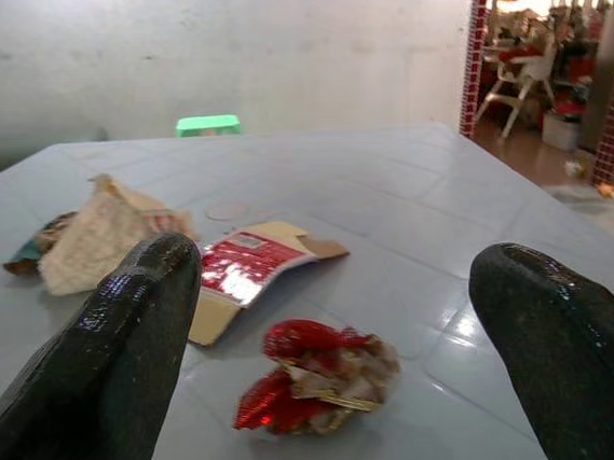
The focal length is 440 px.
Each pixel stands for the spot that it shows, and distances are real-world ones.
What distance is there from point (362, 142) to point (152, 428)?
0.781m

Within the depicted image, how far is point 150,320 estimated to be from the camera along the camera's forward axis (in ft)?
0.232

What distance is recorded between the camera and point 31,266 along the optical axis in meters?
0.379

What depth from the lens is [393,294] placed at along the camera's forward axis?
33.9 centimetres

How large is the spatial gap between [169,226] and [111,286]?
0.987 feet

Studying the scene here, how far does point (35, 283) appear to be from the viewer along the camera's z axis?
14.66 inches

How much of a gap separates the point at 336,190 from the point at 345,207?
59mm

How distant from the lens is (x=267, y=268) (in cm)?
32.7

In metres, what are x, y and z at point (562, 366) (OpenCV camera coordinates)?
(0.043, 0.023, 0.073)

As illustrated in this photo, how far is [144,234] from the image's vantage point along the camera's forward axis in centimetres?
35.2

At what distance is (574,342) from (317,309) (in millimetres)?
260

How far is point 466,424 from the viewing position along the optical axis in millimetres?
228

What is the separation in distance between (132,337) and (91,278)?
0.994 feet

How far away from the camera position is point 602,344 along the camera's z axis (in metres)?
0.067

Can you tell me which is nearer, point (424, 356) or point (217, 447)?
point (217, 447)

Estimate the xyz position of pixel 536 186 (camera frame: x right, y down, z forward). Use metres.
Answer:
(0.284, -0.054, 0.538)

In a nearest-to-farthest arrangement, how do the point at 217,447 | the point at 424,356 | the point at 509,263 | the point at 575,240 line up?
the point at 509,263
the point at 217,447
the point at 424,356
the point at 575,240

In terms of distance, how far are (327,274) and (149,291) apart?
301 mm

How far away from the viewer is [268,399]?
0.702ft

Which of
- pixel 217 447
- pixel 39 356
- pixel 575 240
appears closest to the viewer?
pixel 39 356

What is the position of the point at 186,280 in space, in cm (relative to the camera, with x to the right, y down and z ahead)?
(-2.4, 1.0, 8.9)

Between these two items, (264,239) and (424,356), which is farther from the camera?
(264,239)
